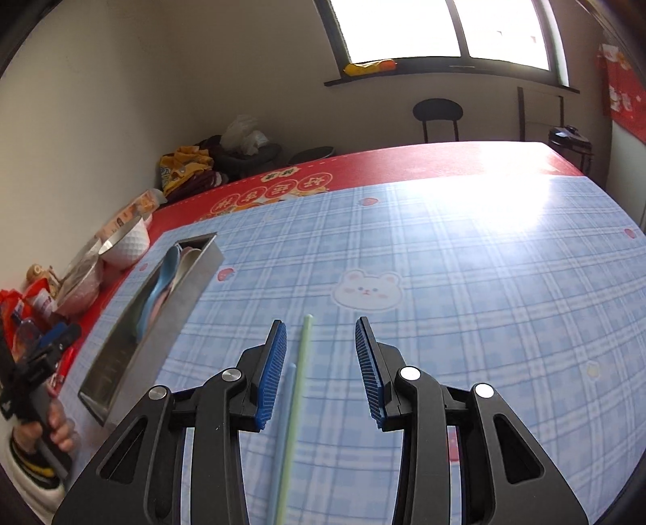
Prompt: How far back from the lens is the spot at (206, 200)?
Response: About 61.2 cm

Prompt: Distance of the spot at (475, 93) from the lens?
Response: About 82.5 cm

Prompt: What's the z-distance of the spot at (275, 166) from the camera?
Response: About 123.6 cm

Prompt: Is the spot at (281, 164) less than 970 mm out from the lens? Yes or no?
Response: No

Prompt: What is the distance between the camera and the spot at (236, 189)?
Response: About 58.2 cm

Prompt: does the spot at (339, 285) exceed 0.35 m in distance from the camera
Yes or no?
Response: No

